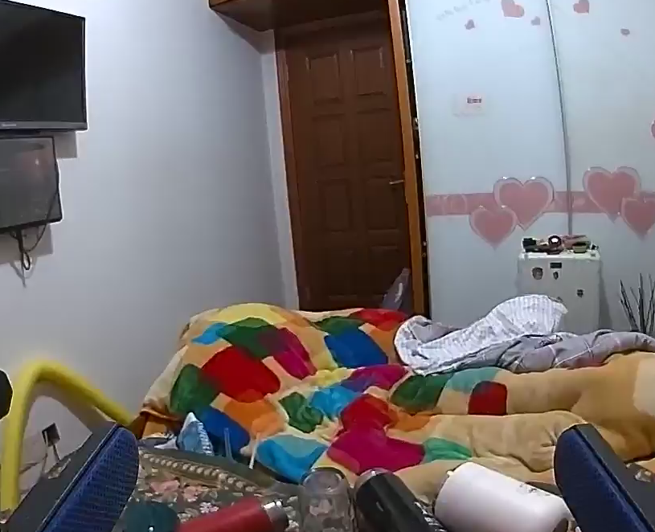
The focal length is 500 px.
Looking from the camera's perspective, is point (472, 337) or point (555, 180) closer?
point (472, 337)

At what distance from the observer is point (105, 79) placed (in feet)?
5.841

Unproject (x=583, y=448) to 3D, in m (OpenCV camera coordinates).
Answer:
(0.060, 0.042, 0.099)

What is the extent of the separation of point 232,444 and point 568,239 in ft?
5.594

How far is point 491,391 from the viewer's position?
0.941m

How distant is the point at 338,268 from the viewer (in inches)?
127.68

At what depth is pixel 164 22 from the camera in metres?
2.132

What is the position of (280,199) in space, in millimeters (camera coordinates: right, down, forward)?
(-310, -441, 3278)

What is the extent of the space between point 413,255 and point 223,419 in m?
1.640

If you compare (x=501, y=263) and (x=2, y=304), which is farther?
(x=501, y=263)

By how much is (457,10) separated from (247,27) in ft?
4.729

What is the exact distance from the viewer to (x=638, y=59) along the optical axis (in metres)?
1.862

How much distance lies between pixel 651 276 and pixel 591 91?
0.920m

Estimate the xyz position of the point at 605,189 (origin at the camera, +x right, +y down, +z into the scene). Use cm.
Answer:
(128.9, -37.2, 204.0)

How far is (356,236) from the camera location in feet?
10.353

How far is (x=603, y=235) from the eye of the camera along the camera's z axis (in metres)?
2.074

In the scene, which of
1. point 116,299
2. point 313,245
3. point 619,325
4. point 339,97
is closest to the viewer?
point 116,299

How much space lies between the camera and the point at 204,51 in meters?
2.490

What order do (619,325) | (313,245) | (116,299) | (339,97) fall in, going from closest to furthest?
(116,299) < (619,325) < (339,97) < (313,245)

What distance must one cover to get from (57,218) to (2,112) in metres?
0.407

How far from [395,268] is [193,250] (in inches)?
51.15

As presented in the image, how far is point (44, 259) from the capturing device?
150.6 cm

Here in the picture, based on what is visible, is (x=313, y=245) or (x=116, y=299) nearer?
(x=116, y=299)
